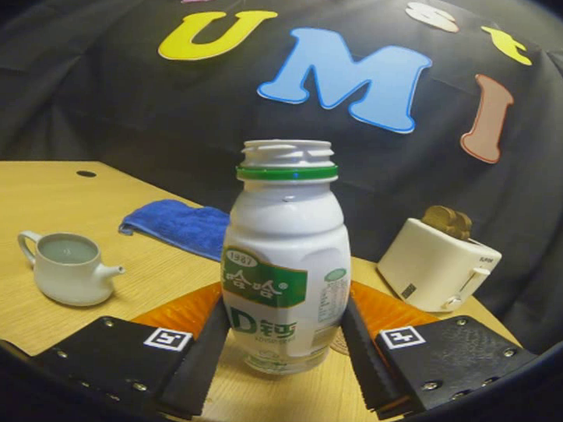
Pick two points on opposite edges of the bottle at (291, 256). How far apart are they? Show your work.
Physical size ≈ 5.4 cm
Endpoints: (222, 256), (350, 256)
Size in the image = 350 - 222 = 128 px
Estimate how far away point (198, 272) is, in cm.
29.7
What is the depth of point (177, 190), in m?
0.562
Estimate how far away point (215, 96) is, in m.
0.486
